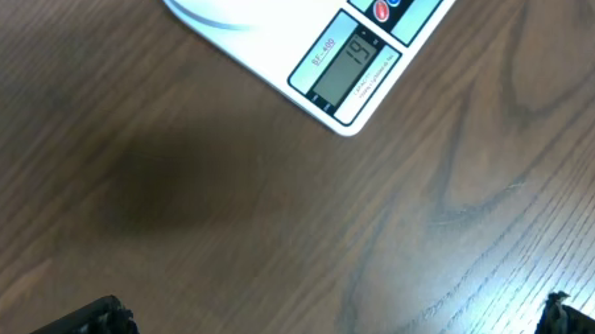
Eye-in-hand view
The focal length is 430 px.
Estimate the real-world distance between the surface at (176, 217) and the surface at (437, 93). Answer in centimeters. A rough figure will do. roughly 21 centimeters
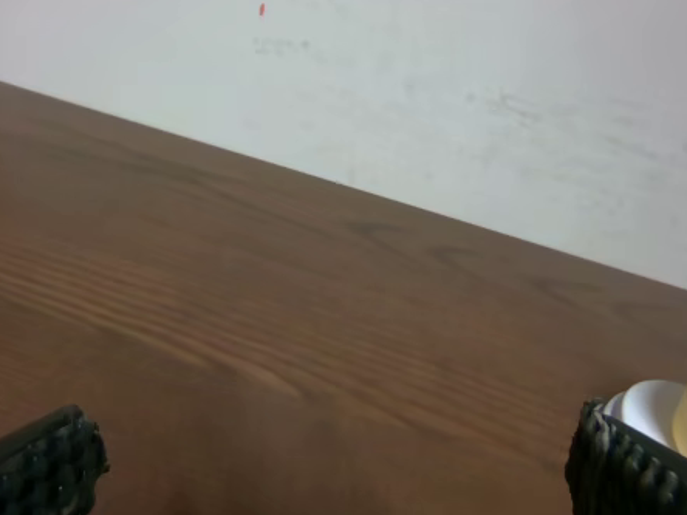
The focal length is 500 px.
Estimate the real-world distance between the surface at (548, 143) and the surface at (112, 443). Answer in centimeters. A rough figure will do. roughly 50 centimeters
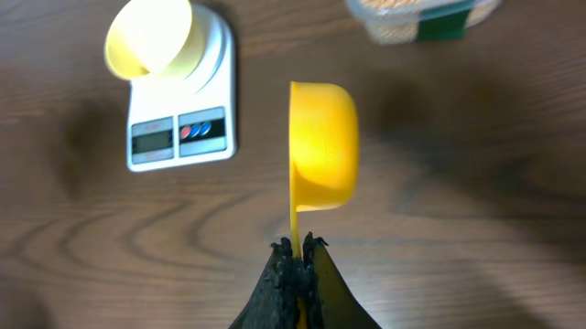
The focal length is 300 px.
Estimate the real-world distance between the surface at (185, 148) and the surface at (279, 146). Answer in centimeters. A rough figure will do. roughly 12 centimeters
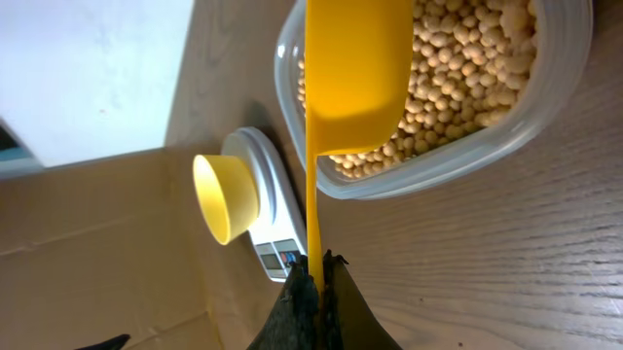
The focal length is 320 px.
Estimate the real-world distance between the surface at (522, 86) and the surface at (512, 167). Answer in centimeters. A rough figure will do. roughly 7 centimeters
